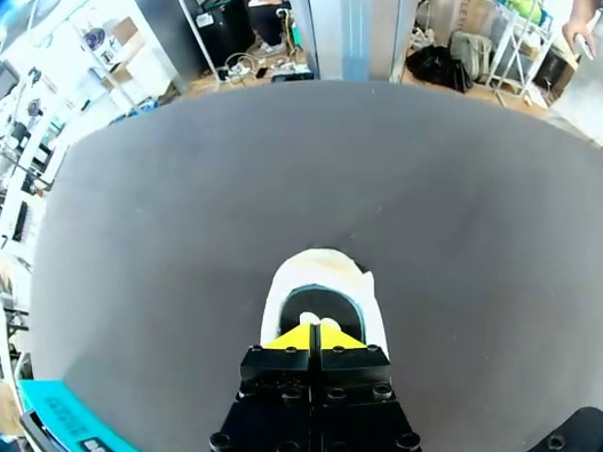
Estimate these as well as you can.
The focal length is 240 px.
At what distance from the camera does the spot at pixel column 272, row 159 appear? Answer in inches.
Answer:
The range from the camera to the spot at pixel column 272, row 159 is 12.1in.
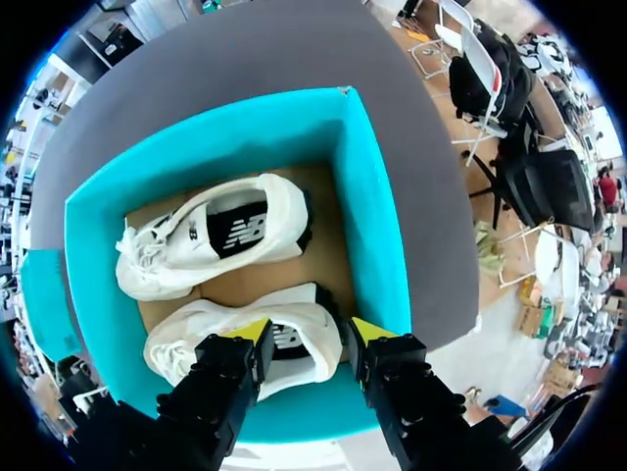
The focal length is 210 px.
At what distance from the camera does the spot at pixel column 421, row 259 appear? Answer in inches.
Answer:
The range from the camera to the spot at pixel column 421, row 259 is 10.8in.
